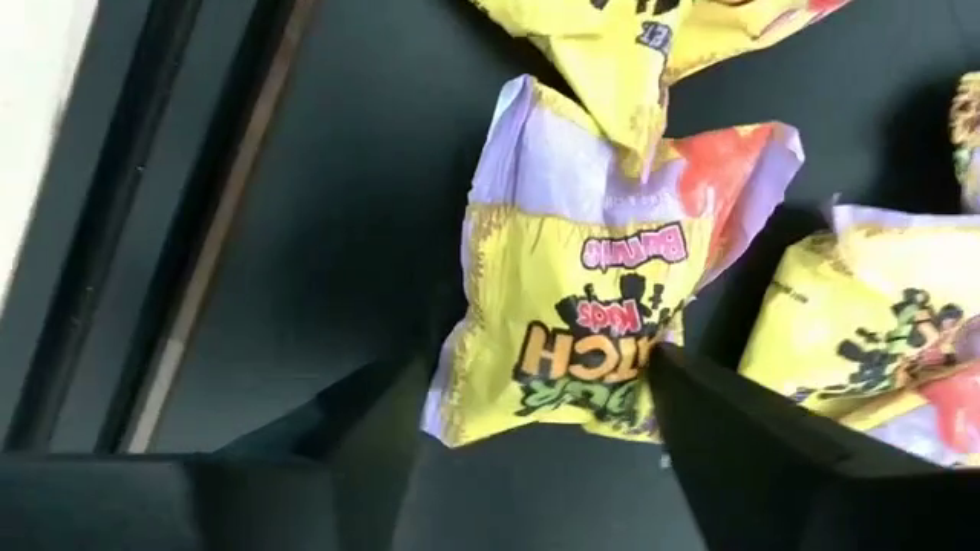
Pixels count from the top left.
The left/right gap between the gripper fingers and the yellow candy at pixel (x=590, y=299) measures 8 mm right.
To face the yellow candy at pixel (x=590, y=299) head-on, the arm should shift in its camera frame up.
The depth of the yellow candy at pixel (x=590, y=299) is 94 mm.
